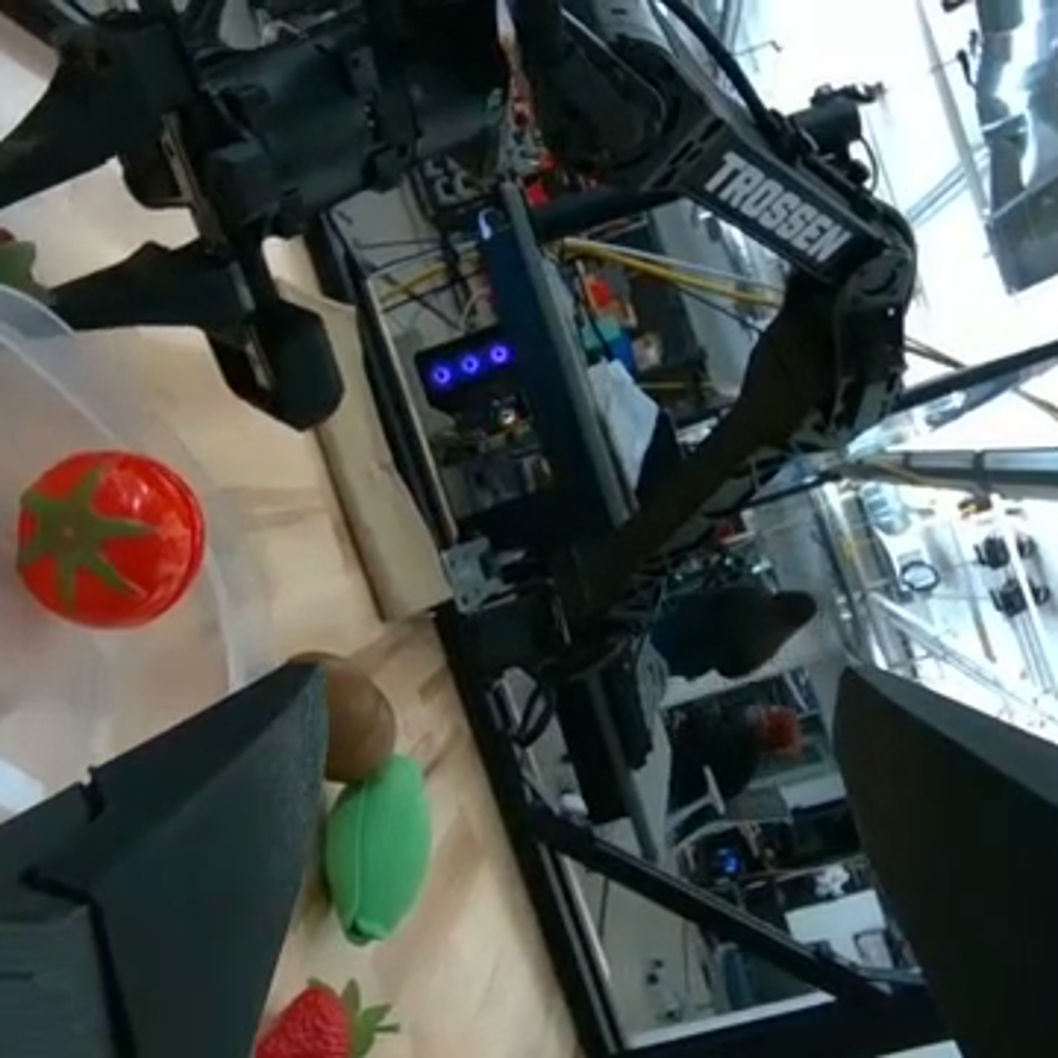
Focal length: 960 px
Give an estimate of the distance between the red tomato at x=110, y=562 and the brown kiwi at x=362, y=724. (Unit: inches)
That's roughly 6.6 inches.
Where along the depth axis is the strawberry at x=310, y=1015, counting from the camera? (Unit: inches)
The depth is 12.6 inches.
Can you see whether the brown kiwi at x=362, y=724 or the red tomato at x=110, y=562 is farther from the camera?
It's the brown kiwi.
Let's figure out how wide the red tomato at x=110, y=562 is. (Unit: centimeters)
Roughly 4.9 centimeters.
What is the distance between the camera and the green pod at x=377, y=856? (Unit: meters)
That's 0.387 meters.
